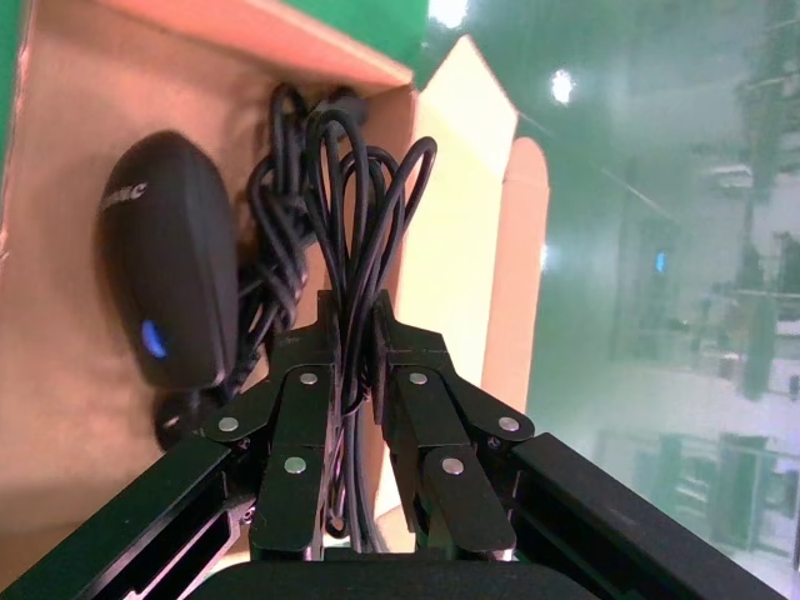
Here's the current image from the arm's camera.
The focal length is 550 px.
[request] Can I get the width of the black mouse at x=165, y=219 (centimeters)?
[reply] I'd put it at 5.3 cm.
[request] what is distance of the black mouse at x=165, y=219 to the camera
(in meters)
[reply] Approximately 0.204 m.
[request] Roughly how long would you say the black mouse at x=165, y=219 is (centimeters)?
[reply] Best guess, 10.3 cm.
